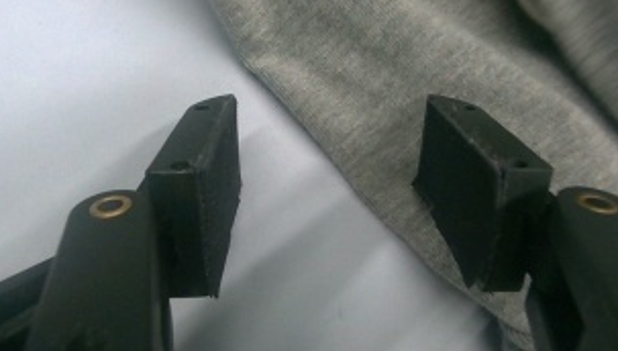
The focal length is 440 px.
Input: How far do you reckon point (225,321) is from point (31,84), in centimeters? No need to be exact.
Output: 7 centimeters
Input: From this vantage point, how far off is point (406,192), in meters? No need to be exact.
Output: 0.10 meters
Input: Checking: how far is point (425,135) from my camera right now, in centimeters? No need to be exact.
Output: 9 centimeters
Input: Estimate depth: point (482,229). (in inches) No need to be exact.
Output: 3 inches
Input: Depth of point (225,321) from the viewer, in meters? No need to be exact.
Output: 0.10 meters
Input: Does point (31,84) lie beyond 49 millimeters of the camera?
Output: Yes
